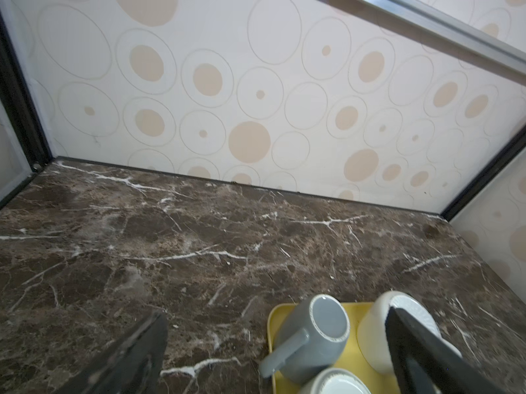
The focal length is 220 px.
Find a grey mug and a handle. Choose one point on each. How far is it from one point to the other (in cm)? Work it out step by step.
Grey mug: at (313, 334), depth ≈ 25.1 cm
Handle: at (273, 361), depth ≈ 25.6 cm
Gap in the image plane ≈ 5.6 cm
Depth gap = 25.6 − 25.1 = 0.5 cm
Straight-line distance = √(gap in the image plane² + depth gap²) = √(5.6² + 0.5²) = 5.6 cm
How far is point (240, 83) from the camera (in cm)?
46.8
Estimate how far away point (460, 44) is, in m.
0.446
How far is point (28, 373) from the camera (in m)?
0.233
